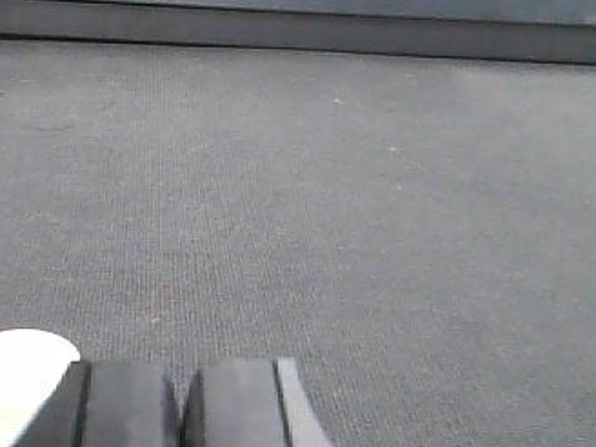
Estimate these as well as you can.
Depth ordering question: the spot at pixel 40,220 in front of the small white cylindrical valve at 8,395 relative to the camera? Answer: no
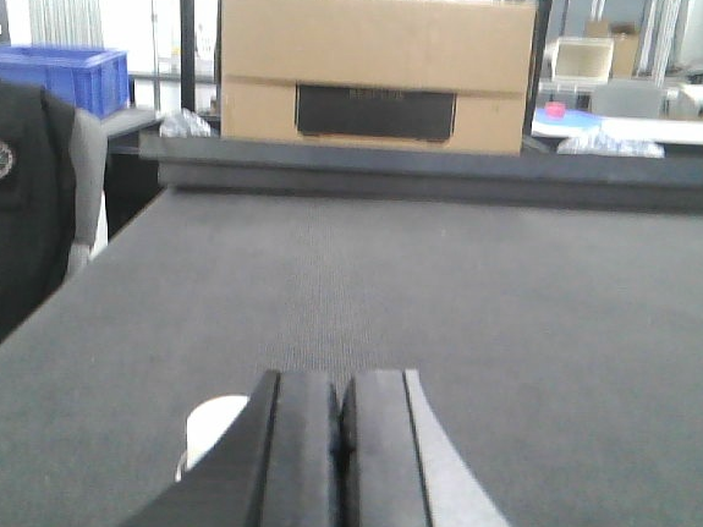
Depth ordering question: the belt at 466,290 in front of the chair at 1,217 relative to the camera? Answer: yes
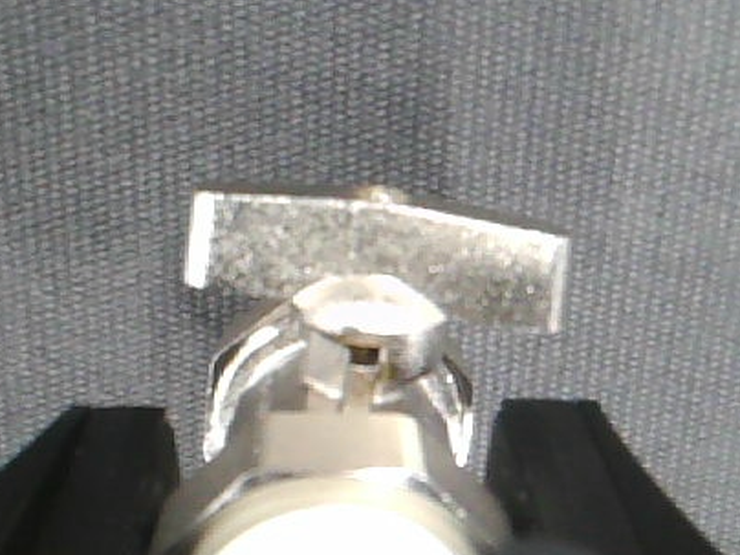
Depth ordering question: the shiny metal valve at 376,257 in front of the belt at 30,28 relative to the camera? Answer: yes
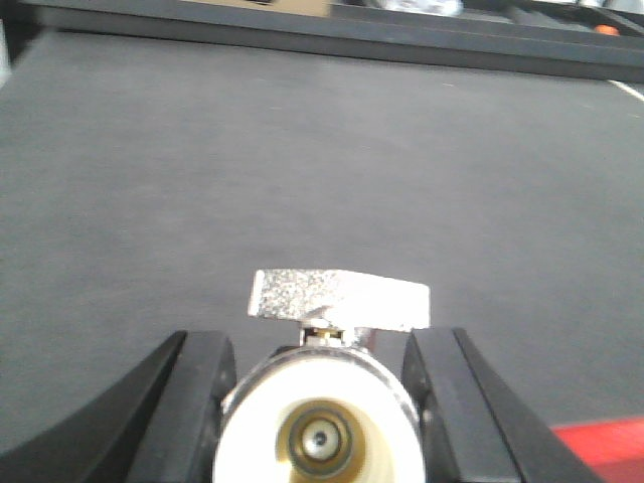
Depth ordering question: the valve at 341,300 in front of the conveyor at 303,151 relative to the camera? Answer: yes
